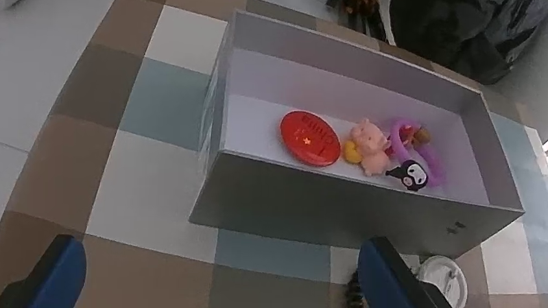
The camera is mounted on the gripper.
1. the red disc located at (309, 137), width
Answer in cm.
Approximately 4.2 cm
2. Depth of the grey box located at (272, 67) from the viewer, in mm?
Approximately 236 mm
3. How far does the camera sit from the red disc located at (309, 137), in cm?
Approximately 24.2 cm
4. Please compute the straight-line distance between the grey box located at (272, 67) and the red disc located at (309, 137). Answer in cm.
Approximately 4.8 cm
